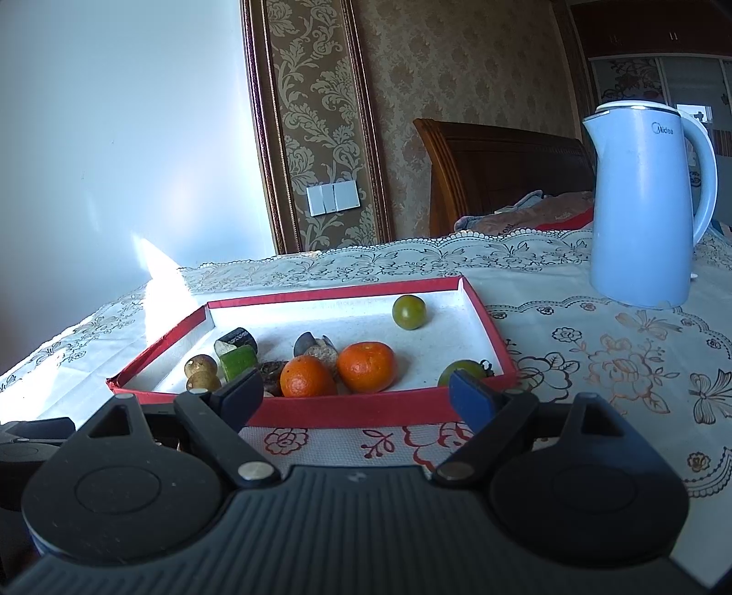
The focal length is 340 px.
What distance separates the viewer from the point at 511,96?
1523mm

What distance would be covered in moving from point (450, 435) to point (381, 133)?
1144 mm

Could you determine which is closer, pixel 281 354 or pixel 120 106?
pixel 281 354

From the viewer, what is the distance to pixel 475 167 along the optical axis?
4.163ft

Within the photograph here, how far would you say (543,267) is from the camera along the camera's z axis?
43.9 centimetres

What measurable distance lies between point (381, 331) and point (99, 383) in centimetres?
32.2

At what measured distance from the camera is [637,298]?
11.18 inches

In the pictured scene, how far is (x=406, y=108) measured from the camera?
116.9 cm

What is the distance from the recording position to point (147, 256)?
2.764 ft

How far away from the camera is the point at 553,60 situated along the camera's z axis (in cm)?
176.3

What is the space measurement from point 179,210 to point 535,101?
2.033 metres

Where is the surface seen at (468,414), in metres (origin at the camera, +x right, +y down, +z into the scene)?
(0.038, 0.041, 0.104)

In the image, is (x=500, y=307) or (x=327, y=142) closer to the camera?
(x=500, y=307)

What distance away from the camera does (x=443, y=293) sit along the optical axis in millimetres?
361

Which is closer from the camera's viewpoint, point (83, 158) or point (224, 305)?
point (224, 305)

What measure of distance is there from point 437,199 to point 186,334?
1093 millimetres

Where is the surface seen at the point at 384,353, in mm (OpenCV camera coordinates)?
(20, 45, 241)
